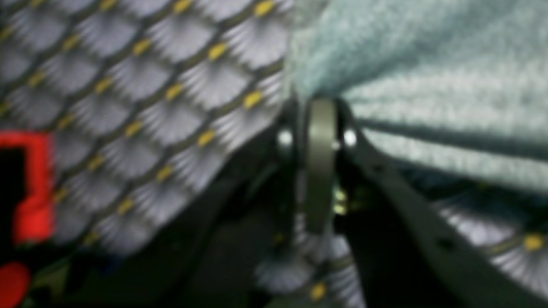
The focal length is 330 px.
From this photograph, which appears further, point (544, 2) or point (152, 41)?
point (152, 41)

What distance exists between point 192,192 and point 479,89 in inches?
5.09

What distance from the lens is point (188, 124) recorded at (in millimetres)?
158

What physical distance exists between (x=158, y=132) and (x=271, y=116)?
2.29 inches

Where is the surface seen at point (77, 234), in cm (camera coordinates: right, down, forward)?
(-10.2, 4.2, 18.5)

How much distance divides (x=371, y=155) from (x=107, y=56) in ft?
0.47

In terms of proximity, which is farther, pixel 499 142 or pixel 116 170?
pixel 116 170

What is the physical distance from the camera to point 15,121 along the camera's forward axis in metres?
0.19

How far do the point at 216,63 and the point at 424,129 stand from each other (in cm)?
9.4

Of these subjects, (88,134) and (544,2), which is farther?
(88,134)

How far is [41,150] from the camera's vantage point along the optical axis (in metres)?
0.18

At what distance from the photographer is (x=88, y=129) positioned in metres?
0.18

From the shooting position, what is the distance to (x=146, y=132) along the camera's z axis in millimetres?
166

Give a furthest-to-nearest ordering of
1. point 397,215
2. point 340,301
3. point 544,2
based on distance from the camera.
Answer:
point 340,301 > point 544,2 > point 397,215

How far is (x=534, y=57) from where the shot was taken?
10.4 cm

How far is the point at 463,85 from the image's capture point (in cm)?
10.8

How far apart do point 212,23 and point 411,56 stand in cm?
8.9

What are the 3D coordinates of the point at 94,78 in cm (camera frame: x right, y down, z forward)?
(-8.9, -3.8, 17.2)

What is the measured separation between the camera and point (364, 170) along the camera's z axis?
8.4 cm

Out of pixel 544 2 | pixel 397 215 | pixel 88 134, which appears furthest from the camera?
pixel 88 134

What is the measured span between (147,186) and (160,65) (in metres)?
0.06

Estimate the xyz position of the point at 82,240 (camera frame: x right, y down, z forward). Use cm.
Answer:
(-10.0, 4.5, 18.5)

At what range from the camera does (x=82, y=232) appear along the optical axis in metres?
0.18
